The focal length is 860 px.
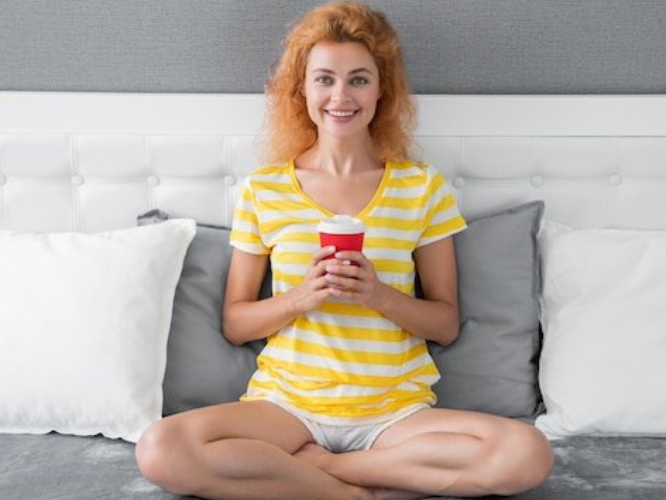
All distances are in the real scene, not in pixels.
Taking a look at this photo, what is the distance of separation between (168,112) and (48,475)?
0.91 m

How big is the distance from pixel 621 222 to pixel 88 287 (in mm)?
1287

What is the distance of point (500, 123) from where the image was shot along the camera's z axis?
82.5 inches

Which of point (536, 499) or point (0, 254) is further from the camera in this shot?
point (0, 254)

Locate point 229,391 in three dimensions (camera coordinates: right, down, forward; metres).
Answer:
(-0.23, 0.32, 1.94)

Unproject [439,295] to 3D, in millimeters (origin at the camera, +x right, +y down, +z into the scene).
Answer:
(239, 103, 1922)

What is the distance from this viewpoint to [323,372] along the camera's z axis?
181 centimetres

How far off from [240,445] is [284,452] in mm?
84

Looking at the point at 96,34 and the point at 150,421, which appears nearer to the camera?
the point at 150,421

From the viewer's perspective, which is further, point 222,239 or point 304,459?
point 222,239

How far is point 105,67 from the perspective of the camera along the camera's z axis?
2.16 m

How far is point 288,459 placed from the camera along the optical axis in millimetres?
1588

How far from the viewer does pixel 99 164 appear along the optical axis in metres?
2.13

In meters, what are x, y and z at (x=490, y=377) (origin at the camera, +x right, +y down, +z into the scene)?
(0.36, 0.29, 1.95)

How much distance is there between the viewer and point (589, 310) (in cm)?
193

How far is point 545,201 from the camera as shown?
6.98 ft

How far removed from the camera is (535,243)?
202 cm

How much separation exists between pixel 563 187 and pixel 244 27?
2.91 feet

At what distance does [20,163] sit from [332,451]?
106 centimetres

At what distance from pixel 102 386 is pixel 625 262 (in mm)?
1190

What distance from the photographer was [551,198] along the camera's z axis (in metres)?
2.12
